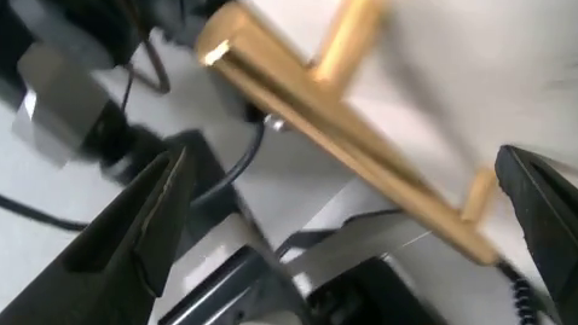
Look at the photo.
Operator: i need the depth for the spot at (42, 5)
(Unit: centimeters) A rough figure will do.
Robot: ~25 centimeters
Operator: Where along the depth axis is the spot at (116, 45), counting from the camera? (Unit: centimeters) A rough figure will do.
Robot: ~27 centimeters
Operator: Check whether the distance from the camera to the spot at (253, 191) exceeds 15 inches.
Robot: Yes
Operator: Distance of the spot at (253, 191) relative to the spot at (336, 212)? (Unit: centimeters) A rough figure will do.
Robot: ~21 centimeters
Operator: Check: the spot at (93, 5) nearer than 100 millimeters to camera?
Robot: No
